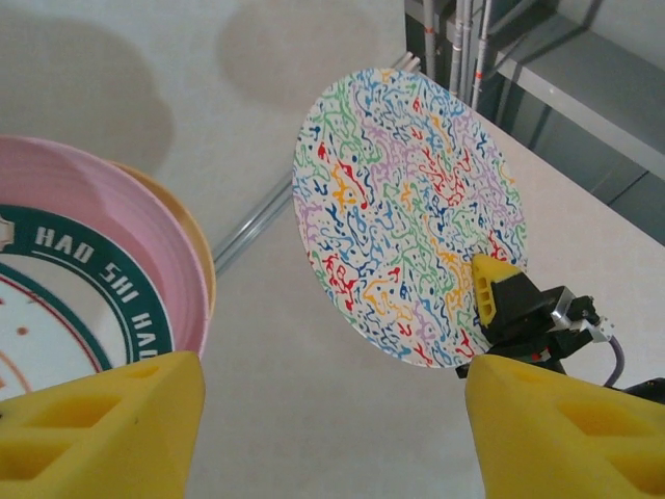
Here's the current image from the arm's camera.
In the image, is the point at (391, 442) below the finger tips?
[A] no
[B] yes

B

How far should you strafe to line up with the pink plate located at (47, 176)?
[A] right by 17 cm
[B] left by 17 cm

B

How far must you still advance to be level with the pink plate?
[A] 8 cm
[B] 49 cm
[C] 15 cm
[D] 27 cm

C

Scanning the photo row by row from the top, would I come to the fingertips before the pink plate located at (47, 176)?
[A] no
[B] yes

A

